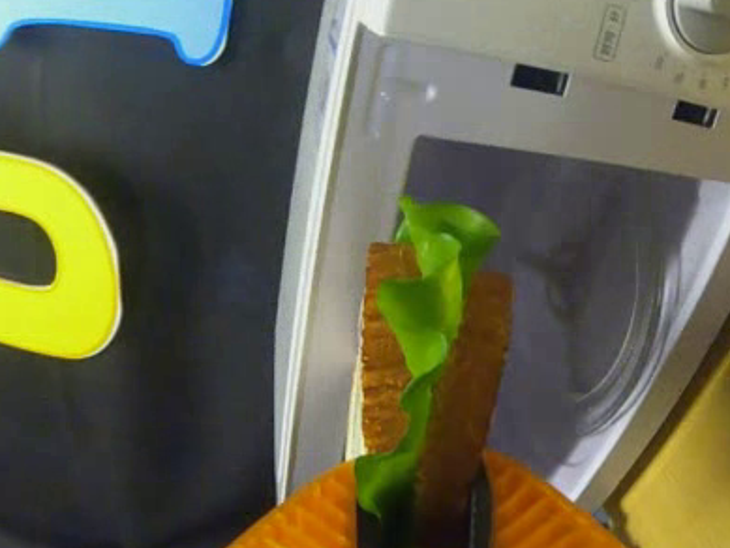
Tell me the distance from the viewpoint to the food @ (434, 348). Write numbers in words. twelve centimetres
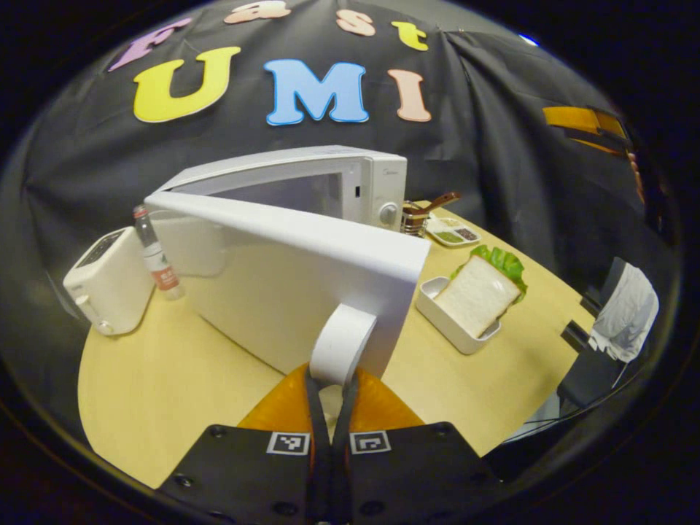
Tell me the distance from the viewpoint to the white microwave oven @ (330, 182). Write numbers in words. forty-two centimetres
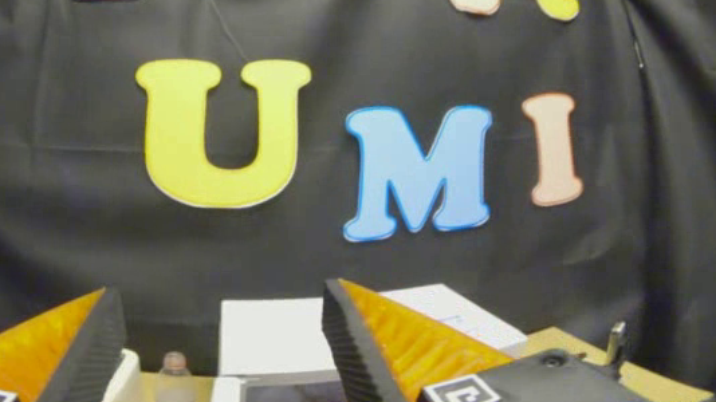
Tell me the distance from the viewpoint to the spot at pixel (520, 235). Write numbers in words. one hundred three centimetres
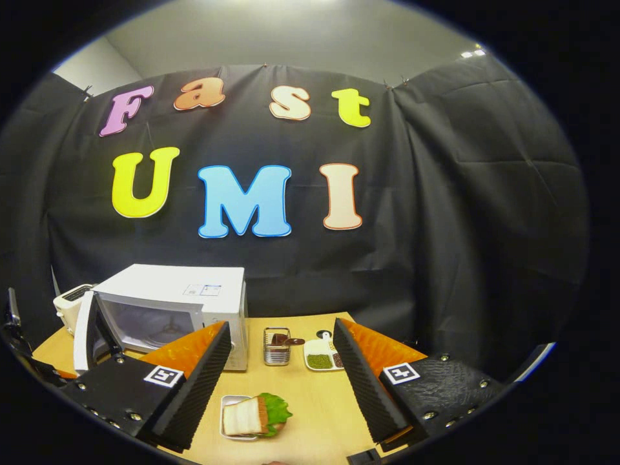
Tell me the distance from the viewpoint to the white microwave oven @ (176, 297). Write numbers in words. thirty-six centimetres
